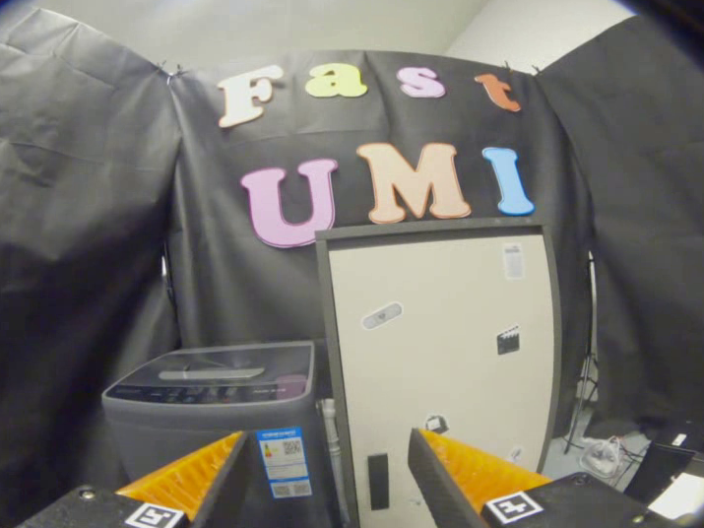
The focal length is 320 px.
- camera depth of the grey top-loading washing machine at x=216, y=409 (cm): 36.6
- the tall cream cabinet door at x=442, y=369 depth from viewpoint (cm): 40.1
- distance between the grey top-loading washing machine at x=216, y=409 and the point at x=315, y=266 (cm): 62.1
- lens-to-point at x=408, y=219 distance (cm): 94.6
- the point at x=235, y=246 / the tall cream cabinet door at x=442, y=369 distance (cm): 75.6
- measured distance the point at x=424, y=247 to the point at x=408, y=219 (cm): 54.6
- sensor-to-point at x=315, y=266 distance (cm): 94.4
